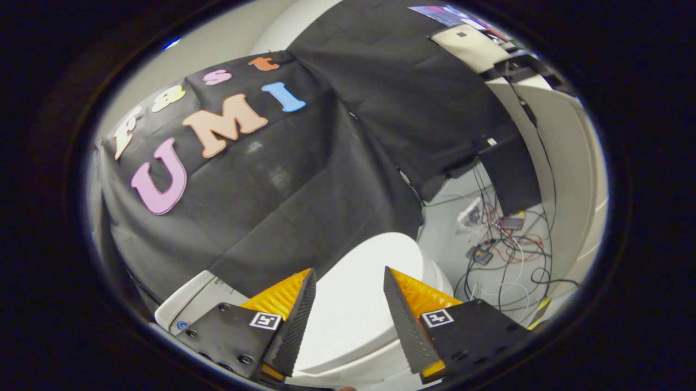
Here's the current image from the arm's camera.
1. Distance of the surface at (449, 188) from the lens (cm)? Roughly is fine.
104
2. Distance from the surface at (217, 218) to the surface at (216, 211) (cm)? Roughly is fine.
3
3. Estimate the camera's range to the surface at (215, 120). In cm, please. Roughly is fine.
51
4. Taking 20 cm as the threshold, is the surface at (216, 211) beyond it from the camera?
Yes.
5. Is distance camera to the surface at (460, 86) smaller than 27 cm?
No.
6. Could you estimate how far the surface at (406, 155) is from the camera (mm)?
1011
